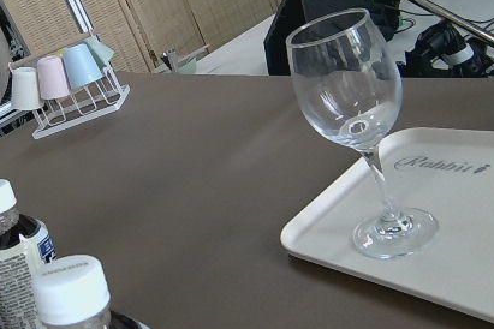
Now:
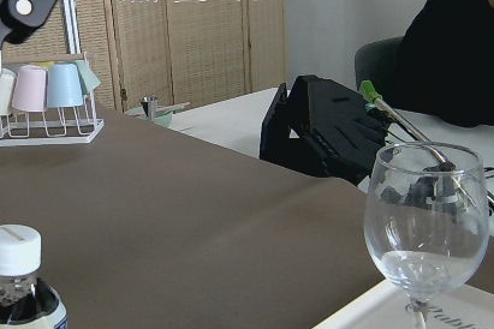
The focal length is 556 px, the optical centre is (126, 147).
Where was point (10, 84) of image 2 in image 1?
[34, 79]
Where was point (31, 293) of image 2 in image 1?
[15, 225]
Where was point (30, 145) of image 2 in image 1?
[68, 128]
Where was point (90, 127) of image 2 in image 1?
[117, 96]
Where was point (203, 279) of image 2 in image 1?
[220, 194]
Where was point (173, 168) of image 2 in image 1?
[192, 108]
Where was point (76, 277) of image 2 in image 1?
[114, 224]
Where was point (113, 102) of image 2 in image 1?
[146, 66]
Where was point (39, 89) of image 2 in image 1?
[59, 75]
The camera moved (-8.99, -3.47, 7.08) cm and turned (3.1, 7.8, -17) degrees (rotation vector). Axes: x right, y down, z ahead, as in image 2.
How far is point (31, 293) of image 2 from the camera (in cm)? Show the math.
In image 1: (15, 225)
Lens distortion: small
Corrected for the turn = (15, 225) rotated by (-3.1, -7.8, 17) degrees = (-90, 210)
Shift in x = -90 - 31 = -121 px
Pixels from centre = -90 - 126 = -216 px
Depth = (focal length * move right - pixels from centre * move ahead) / shift = (556 * (-8.99) - (-216) * 7.08) / (-121) = (-4998.44 - (-1529.28)) / (-121) = -3469.16 / (-121) = 28.7 cm
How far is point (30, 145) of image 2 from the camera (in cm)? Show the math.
In image 1: (68, 128)
Lens distortion: small
Corrected for the turn = (68, 128) rotated by (-3.1, -7.8, 17) degrees = (-5, 130)
Shift in x = -5 - 30 = -35 px
Pixels from centre = -5 - 126 = -131 px
Depth = (focal length * move right - pixels from centre * move ahead) / shift = (556 * (-8.99) - (-131) * 7.08) / (-35) = (-4998.44 - (-927.48)) / (-35) = -4070.96 / (-35) = 116.3 cm
